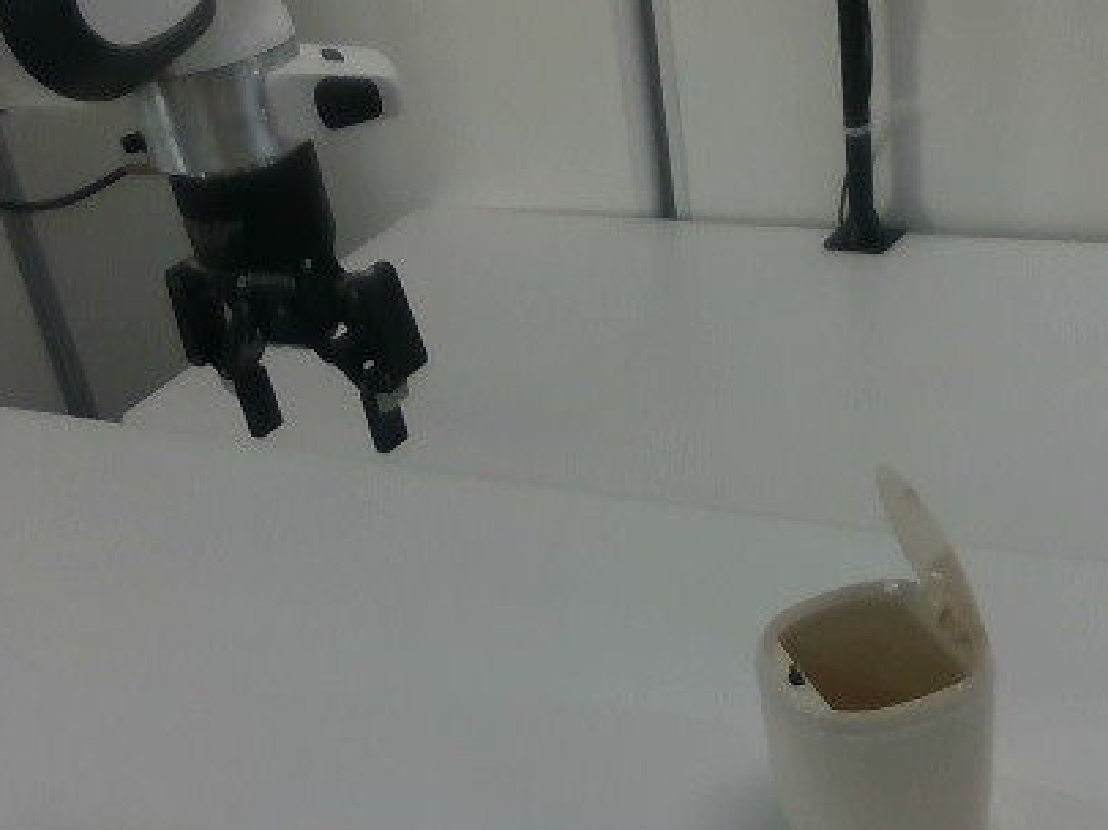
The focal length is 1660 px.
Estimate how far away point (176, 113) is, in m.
0.794
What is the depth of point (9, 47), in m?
0.691
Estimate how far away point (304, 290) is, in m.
0.862
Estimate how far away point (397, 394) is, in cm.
89.2
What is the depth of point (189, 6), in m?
0.734
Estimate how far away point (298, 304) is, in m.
0.870
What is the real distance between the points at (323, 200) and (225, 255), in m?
0.058
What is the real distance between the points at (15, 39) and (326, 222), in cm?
19.9
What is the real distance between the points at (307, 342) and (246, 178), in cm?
8.9
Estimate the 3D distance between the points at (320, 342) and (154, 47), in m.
0.186
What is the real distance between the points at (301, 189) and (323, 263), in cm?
4.0
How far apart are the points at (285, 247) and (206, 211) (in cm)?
4.2
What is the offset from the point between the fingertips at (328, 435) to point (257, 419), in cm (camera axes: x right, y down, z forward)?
-4.3, -1.0, 1.1
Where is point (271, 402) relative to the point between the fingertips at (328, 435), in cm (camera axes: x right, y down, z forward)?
-3.6, -2.1, 1.9
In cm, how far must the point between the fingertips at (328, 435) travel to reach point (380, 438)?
5.1
